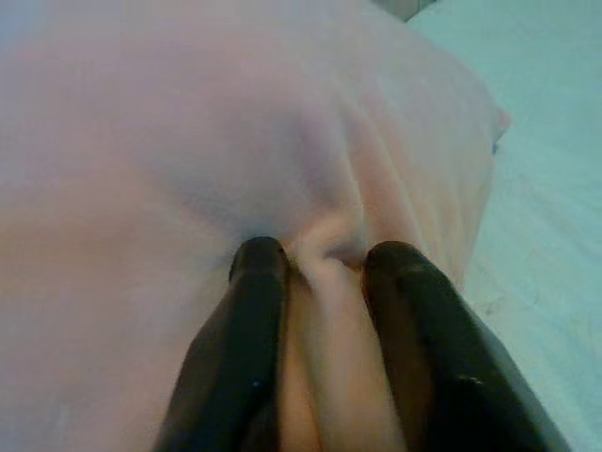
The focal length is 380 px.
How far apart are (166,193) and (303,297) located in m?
0.041

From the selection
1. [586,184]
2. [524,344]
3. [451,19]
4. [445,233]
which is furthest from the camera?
[451,19]

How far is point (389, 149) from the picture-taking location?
122mm

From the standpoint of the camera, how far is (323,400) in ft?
0.245

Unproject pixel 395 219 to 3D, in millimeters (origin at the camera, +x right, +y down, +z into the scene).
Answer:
(28, -1, 111)

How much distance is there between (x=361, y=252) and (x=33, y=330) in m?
0.075

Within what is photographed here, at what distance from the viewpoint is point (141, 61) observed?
9.5 centimetres

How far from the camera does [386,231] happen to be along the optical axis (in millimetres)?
110

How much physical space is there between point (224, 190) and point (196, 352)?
44 millimetres

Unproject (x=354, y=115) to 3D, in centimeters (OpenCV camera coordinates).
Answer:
(1.6, -3.1, 11.0)

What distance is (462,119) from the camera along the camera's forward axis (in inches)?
7.15

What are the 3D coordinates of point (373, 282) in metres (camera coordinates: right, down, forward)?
(0.017, 0.014, 0.089)

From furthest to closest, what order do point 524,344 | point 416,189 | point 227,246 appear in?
point 524,344, point 416,189, point 227,246

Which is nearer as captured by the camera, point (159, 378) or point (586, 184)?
point (159, 378)

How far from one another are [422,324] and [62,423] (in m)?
0.070

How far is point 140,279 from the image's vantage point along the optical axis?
0.088m

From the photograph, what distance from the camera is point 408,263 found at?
8.1 centimetres

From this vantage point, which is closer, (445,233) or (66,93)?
(66,93)

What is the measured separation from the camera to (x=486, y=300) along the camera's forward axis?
0.214 metres

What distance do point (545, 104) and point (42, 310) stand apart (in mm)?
439

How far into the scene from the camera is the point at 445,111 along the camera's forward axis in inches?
6.77

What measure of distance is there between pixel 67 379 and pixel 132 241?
0.031 metres

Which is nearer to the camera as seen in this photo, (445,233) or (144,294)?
(144,294)
